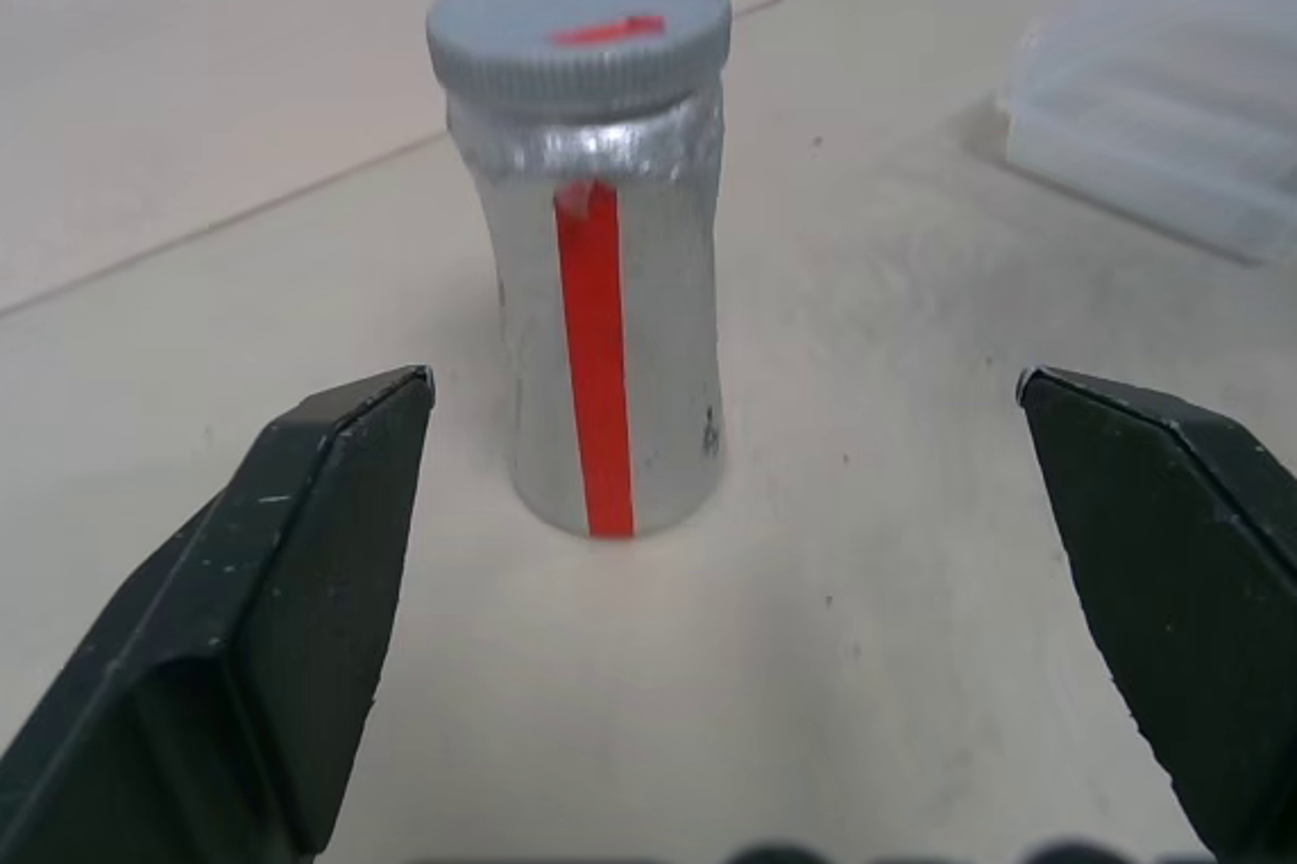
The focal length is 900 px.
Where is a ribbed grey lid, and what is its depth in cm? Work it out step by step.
Location: (556, 30)
Endpoints: (427, 32), (728, 32)
Size in pixels = 728 − 427 = 301 px
True size ≈ 4.7 cm
Distance from the camera = focal length × true size ÷ size in pixels = 900 × 4.7 ÷ 301 = 14.1 cm
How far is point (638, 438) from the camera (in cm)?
17.7
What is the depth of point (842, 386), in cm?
22.5
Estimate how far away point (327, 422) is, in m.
0.08
